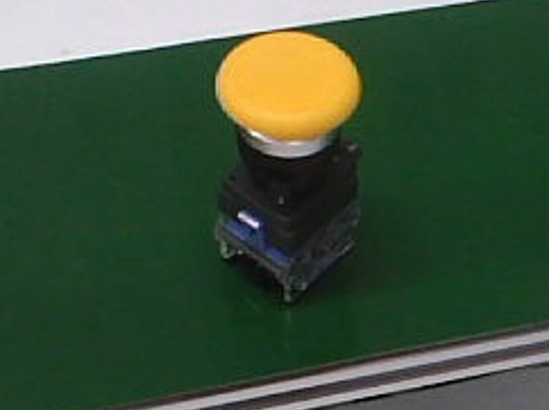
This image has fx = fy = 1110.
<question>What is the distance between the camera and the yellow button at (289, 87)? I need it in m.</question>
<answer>approximately 0.282 meters</answer>
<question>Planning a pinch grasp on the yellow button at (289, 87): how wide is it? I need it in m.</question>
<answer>approximately 0.037 meters</answer>
